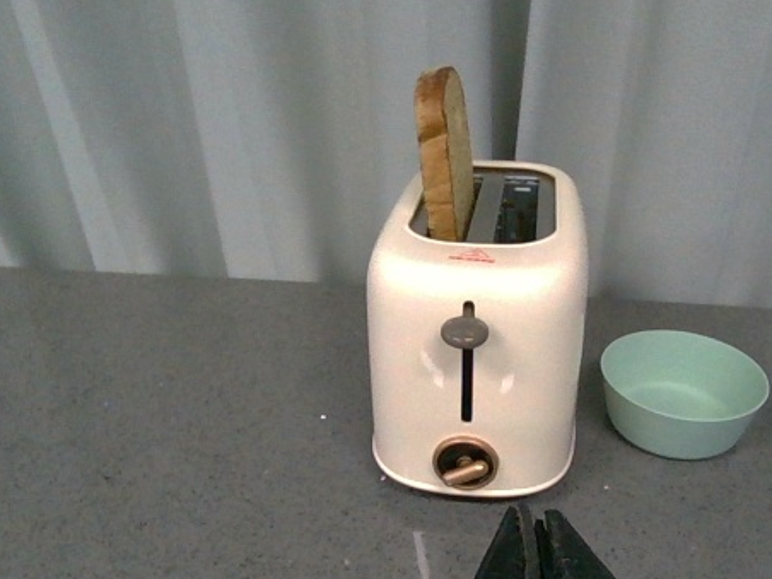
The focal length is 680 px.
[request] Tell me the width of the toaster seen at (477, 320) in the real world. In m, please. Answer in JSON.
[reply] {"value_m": 0.121}
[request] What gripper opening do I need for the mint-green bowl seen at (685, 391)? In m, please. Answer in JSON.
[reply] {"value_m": 0.114}
